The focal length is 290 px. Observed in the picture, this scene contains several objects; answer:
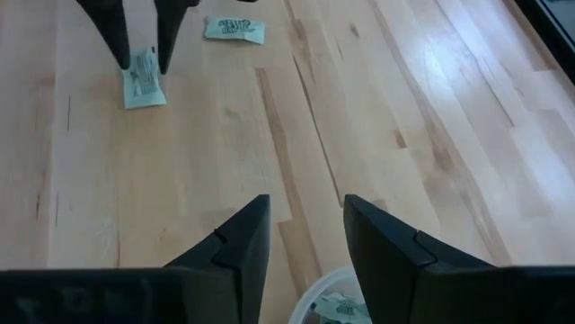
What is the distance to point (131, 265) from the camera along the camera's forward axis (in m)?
0.21

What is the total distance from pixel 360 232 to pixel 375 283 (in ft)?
0.05

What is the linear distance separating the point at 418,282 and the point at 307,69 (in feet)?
0.90

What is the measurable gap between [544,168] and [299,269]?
0.939 ft

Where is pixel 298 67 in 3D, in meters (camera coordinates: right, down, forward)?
(0.013, -0.097, 0.304)

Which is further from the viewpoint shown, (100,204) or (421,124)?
(421,124)

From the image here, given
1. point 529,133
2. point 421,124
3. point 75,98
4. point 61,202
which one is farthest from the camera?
point 529,133

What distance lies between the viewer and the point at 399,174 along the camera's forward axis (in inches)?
10.81

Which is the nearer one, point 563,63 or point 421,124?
point 421,124

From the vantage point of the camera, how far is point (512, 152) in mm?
309

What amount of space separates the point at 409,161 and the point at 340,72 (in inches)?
4.59

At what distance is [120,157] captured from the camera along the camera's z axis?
0.775 feet

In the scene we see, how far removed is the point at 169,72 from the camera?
0.901 ft

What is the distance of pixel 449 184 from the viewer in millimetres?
280

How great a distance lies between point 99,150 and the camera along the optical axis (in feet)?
0.77

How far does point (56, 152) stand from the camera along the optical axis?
22.9cm

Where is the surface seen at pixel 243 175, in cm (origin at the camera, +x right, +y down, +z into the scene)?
(-3.6, 1.2, 24.8)
